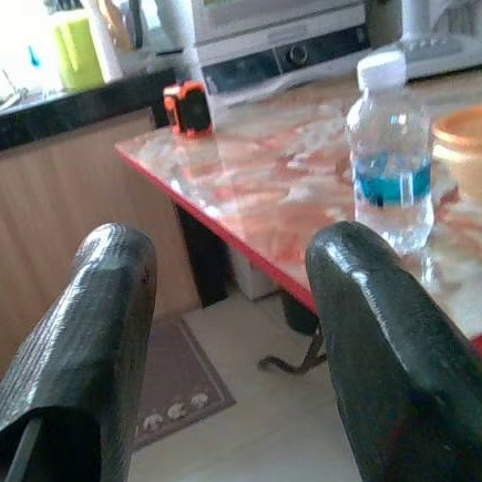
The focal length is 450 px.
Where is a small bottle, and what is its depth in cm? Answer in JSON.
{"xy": [390, 141], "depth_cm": 29.1}
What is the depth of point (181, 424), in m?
1.105
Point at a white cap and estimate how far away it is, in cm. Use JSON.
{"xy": [382, 69], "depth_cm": 28.1}
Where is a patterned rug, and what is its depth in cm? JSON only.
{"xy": [185, 390], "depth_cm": 120.3}
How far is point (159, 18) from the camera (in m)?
1.379
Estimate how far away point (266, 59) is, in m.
1.244
